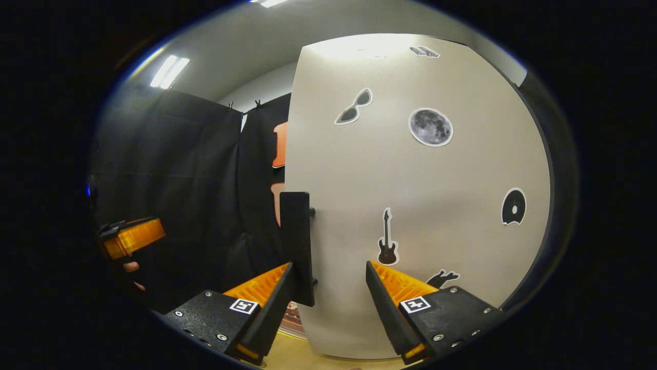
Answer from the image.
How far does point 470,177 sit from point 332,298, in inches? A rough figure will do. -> 8 in
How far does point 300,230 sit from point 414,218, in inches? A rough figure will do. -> 4 in
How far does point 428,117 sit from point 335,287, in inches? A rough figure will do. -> 9 in
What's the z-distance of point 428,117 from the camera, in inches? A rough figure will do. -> 5 in
